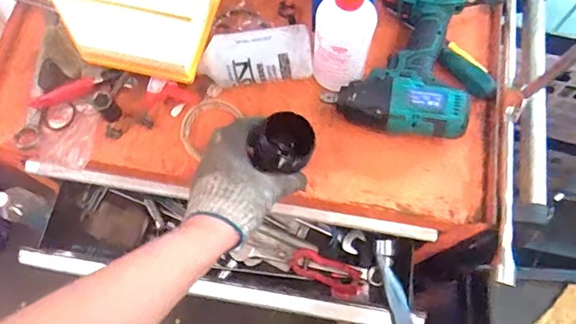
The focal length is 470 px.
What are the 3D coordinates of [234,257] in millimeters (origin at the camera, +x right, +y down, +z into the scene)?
(-91, 162, 798)

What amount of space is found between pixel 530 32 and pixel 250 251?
1.831 ft

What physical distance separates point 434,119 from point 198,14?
0.328 metres

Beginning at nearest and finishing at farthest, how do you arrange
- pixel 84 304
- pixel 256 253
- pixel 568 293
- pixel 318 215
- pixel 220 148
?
pixel 84 304 < pixel 220 148 < pixel 568 293 < pixel 318 215 < pixel 256 253

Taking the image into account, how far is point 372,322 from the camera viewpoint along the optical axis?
69.0cm

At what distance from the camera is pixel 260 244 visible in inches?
32.04

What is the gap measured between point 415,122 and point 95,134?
1.370 ft

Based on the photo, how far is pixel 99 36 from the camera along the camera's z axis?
597mm

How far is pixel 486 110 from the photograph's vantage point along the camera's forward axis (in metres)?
0.626

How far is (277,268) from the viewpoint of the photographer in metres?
0.807

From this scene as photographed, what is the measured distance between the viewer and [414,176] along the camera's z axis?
2.027 feet

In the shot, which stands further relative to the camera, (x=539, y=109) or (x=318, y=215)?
(x=318, y=215)

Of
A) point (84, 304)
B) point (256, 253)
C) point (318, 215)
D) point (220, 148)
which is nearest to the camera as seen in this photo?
point (84, 304)

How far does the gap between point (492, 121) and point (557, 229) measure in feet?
2.582

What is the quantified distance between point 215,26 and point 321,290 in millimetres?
460

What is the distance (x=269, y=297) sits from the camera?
2.338ft

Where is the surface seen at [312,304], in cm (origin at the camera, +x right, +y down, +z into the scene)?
(3.6, 21.4, 70.7)

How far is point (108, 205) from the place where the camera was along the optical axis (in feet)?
2.743

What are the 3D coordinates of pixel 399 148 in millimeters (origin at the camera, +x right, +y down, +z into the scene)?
(150, -19, 631)

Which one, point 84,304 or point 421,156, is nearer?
point 84,304

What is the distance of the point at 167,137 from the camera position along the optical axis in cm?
63.8

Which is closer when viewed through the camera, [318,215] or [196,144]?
[196,144]

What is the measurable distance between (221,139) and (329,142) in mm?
154
